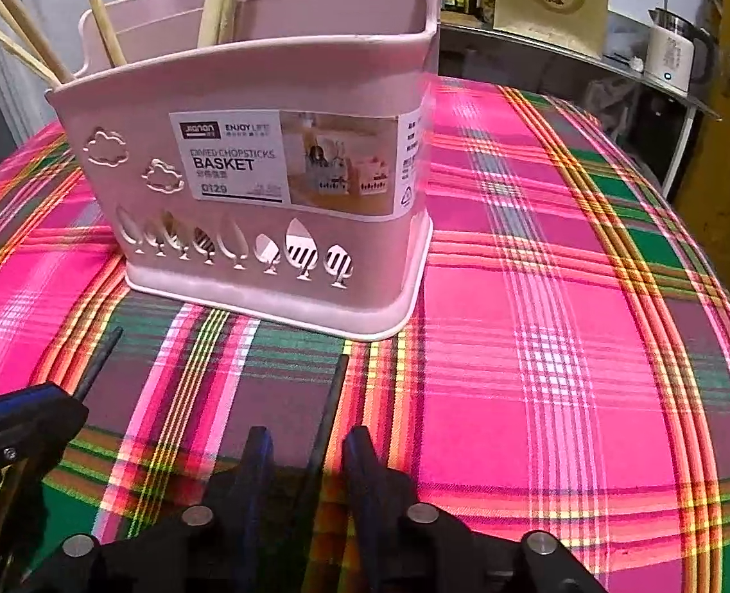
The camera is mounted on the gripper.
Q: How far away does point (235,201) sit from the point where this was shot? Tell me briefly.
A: From the lens, point (235,201) is about 12.7 cm away.
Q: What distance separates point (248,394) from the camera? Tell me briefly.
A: The image puts point (248,394) at a depth of 13.6 cm.
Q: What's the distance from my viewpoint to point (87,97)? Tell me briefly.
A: The z-distance from the camera to point (87,97) is 10.1 cm.
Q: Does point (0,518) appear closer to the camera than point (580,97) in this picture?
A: yes
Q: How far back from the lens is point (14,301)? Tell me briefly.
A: Looking through the camera, point (14,301) is about 17.0 cm away.
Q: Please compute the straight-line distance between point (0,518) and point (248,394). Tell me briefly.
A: The distance separating point (0,518) and point (248,394) is roughly 12.2 cm.
